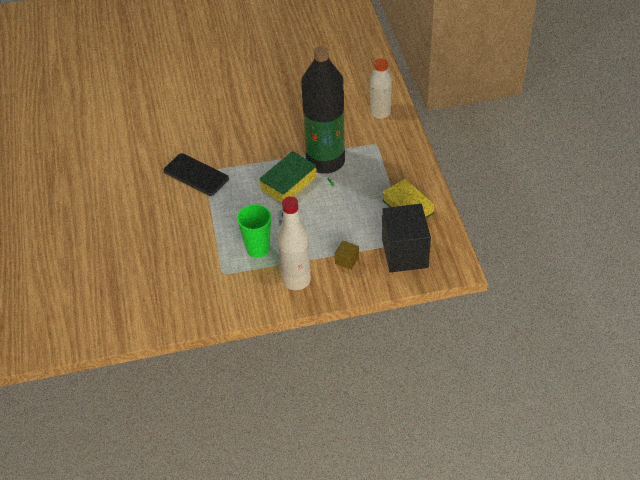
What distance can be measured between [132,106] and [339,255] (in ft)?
2.291

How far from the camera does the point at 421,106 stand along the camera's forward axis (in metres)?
3.746

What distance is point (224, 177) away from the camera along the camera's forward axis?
2292 mm

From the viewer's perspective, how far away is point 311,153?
7.445 ft

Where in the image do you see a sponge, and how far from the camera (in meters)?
(407,197), 2.205 meters

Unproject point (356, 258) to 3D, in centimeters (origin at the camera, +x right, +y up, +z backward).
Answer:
(7.5, -3.8, -212.7)

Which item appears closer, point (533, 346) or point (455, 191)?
point (533, 346)

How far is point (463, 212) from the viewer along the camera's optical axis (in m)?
3.409

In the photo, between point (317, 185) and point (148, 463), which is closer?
point (317, 185)

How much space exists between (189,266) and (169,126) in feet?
1.405

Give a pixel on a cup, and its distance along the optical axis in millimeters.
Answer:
(255, 229), 2069 millimeters

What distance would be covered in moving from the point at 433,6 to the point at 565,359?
121.3 cm

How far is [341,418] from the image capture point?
292.4cm

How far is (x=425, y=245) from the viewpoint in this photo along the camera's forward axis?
2062 millimetres

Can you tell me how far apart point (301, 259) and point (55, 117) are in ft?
2.611

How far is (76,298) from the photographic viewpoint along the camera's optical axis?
209.8cm

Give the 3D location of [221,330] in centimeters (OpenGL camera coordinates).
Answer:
(-19.3, -17.8, -203.5)

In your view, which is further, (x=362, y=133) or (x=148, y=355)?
(x=362, y=133)

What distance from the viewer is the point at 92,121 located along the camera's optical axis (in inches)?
95.91
